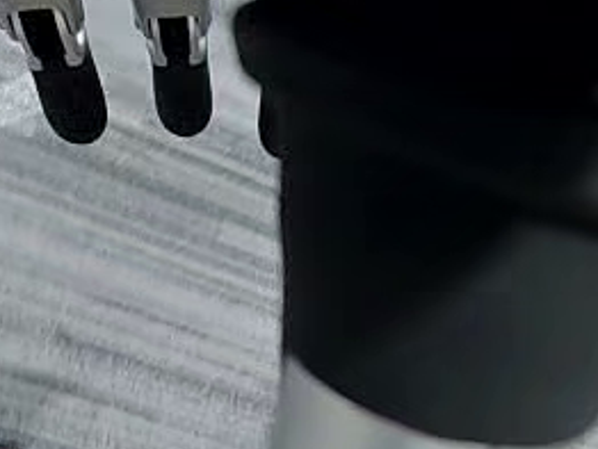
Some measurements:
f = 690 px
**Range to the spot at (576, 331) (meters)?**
0.076

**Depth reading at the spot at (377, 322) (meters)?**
0.079

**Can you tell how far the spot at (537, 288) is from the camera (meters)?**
0.073

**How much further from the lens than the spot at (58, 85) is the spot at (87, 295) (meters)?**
0.533

